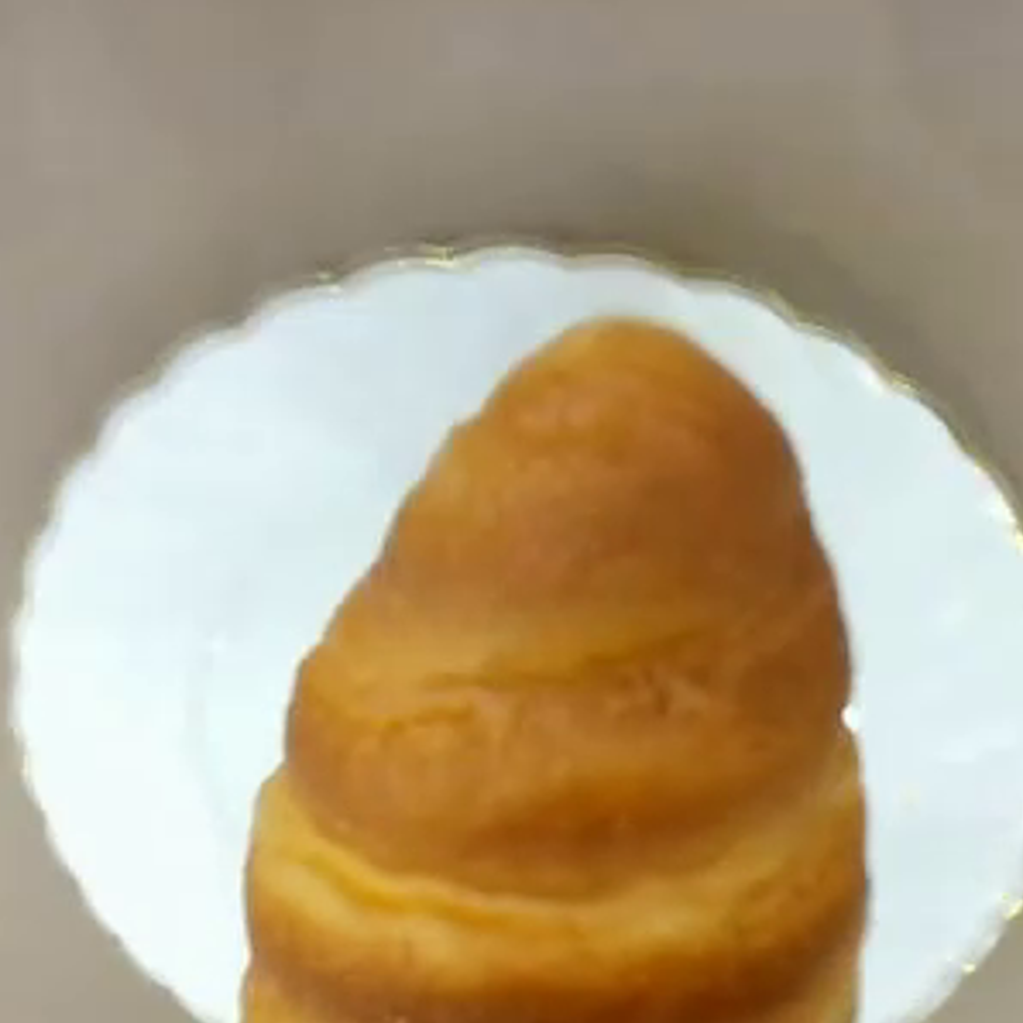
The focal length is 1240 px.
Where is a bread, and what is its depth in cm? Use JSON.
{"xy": [554, 880], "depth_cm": 9.1}
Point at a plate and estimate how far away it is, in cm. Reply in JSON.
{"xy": [231, 499], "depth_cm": 22.8}
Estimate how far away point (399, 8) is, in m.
0.185
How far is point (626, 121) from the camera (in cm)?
19.3
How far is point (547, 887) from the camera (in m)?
0.091
